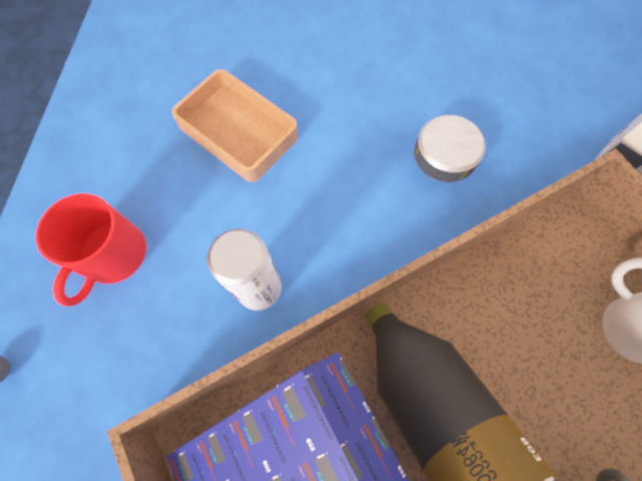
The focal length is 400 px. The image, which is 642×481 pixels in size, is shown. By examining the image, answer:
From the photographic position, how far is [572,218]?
49.8 cm

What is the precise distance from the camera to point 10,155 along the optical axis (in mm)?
1380

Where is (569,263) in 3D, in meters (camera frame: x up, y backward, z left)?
(-0.027, -0.479, -0.299)

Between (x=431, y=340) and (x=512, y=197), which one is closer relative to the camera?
(x=431, y=340)

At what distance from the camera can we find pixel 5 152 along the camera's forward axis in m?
1.384

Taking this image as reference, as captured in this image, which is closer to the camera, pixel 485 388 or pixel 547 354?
pixel 485 388

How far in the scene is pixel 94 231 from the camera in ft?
1.630

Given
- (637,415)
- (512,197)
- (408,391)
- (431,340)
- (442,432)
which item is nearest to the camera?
(442,432)

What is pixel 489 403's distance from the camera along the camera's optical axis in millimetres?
329

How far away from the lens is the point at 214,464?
0.340 m

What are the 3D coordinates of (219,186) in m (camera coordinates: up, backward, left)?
(0.070, -0.521, 0.134)

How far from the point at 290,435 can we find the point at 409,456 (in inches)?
7.17

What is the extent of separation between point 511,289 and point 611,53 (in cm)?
41.3

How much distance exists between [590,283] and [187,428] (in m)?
0.487

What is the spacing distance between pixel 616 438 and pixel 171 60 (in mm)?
736

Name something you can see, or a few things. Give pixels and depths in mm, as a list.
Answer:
- mug (82, 236): 486 mm
- tray (236, 124): 550 mm
- can (245, 268): 344 mm
- bottle (447, 409): 323 mm

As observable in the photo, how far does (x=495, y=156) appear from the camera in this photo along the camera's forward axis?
1.748 ft

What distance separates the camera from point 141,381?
44.0 cm
